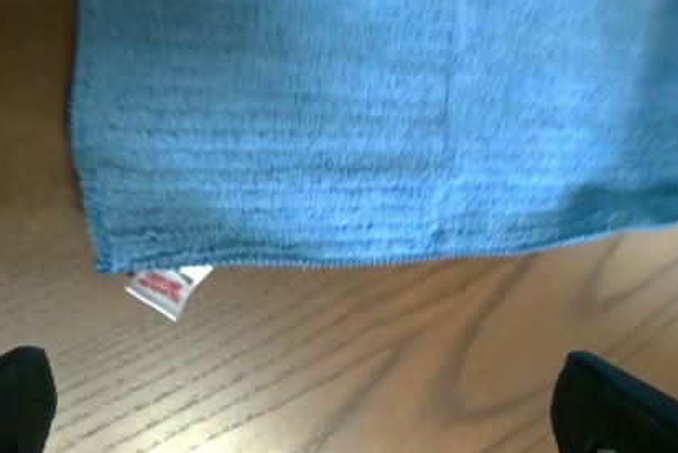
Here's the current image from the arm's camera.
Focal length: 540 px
Operator: remaining gripper advance to the blue cloth seen at (387,65)? Measure in cm. Just the number.
Robot: 14.8
Operator: In which direction and by how much should the end effector translate sideways to align with the white tag seen at (165,287)? Measure in cm.
Robot: left by 4.5
Operator: How far is the white tag seen at (165,287) beyond where the jaws currently end, along the gripper axis? Measure in cm. Just the number.
Robot: 8.1
Operator: In the gripper frame, what is the left/right and up/down move toward the blue cloth seen at (387,65)? Measure in cm.
Robot: right by 3.7, up by 2.1
